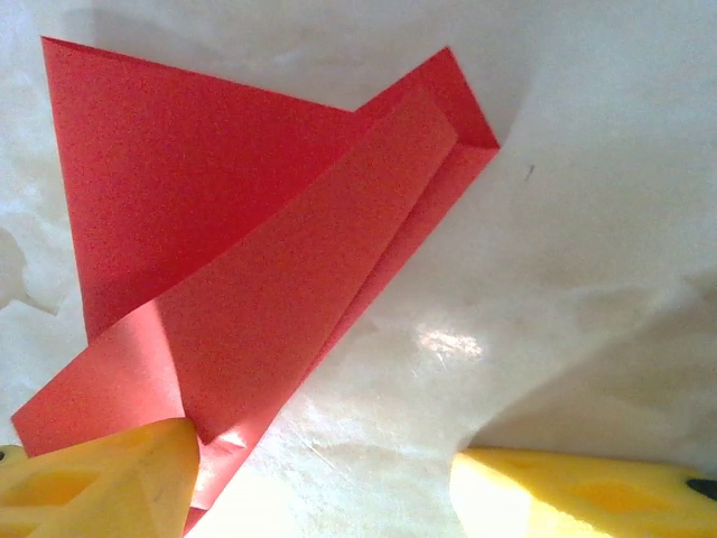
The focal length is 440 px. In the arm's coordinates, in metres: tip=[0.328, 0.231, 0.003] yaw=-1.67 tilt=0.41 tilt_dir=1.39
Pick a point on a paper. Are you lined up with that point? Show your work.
Paper: pixel (225, 258)
Spot straight below the gripper: (362, 438)
Gap right in the image ~ -0.025 m
Gap up in the image ~ 0.040 m
Image right, in the arm's axes = (cos(yaw), sin(yaw)) = (cos(-1.67), sin(-1.67)) = (-0.099, -0.995)
Image up, in the arm's axes = (-sin(yaw), cos(yaw)) = (0.995, -0.099)
Move = gap right * image right + gap up * image up = -0.025 * (-0.099, -0.995) + 0.040 * (0.995, -0.099) = (0.042, 0.021) m
Goal = tip + move = (0.328, 0.231) + (0.042, 0.021) = (0.370, 0.252) m
Length of the move = sqrt(0.042**2 + 0.021**2) = 0.047 m
Lined up (within 0.02 m)? 0.047 >= 0.02, so no
